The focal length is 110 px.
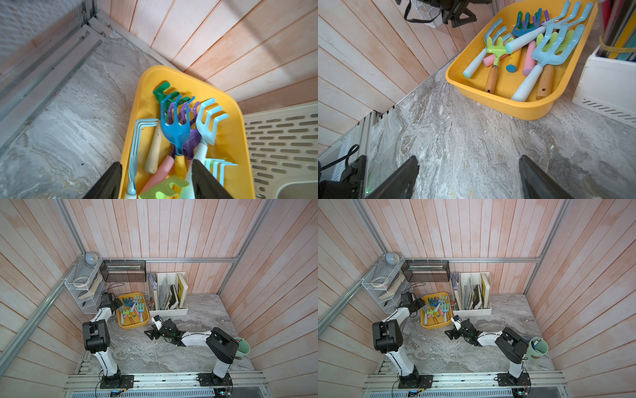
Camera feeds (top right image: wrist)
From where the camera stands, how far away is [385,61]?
39.5 cm

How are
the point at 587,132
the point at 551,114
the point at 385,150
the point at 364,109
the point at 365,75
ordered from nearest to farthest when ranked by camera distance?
the point at 587,132 → the point at 551,114 → the point at 385,150 → the point at 365,75 → the point at 364,109

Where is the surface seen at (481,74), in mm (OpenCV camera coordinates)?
(11, -70, 341)

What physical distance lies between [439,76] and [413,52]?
0.142m

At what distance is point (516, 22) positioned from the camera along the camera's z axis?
1.165 ft

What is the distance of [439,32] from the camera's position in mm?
463

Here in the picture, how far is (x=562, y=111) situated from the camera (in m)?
0.210

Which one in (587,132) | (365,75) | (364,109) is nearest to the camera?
(587,132)

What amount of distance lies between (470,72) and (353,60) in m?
0.390

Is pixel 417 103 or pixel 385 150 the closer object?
pixel 385 150

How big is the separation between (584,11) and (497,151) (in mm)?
358

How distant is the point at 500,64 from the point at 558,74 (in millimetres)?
142

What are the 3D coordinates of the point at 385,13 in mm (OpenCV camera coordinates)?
(-298, -261, 343)

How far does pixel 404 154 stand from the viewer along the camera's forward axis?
277mm

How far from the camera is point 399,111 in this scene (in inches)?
15.59

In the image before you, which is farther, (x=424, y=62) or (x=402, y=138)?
(x=424, y=62)

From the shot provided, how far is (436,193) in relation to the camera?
0.203 metres

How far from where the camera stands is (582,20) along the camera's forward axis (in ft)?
0.903

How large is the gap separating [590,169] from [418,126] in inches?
13.82

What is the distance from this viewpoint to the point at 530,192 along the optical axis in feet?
0.278

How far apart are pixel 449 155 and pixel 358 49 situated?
43.1 centimetres

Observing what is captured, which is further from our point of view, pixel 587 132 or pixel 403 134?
pixel 403 134

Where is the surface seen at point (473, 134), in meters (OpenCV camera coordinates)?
(-0.009, 0.070, 0.244)
